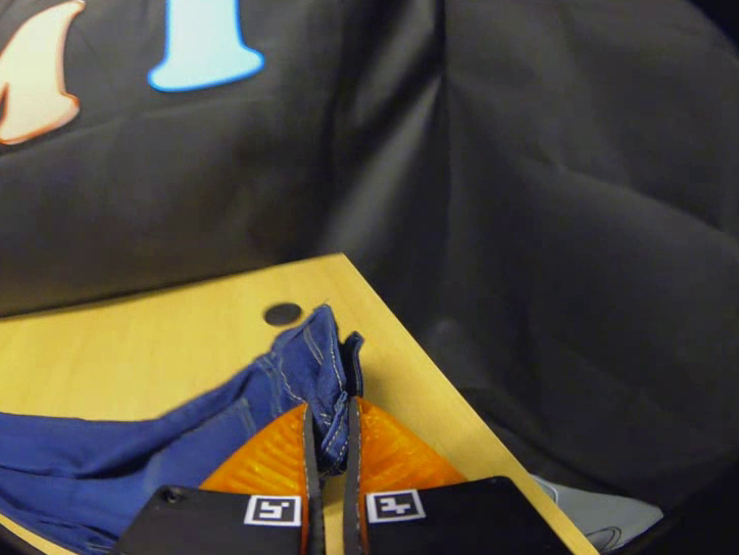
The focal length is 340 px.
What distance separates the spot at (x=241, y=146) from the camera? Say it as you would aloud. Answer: Four hundred four millimetres.
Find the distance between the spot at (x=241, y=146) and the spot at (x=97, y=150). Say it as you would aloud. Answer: Two hundred eighteen millimetres.
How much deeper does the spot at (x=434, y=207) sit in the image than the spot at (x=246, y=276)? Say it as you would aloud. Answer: One hundred three millimetres.
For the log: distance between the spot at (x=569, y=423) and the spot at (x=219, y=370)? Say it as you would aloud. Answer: Six hundred fifty-one millimetres.
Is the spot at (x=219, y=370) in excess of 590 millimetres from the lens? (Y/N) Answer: N.
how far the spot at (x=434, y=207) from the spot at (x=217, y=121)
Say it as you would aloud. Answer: Four hundred twenty-seven millimetres.
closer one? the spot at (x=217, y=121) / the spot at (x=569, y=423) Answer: The spot at (x=217, y=121).
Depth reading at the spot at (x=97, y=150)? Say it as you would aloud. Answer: Three hundred three millimetres.
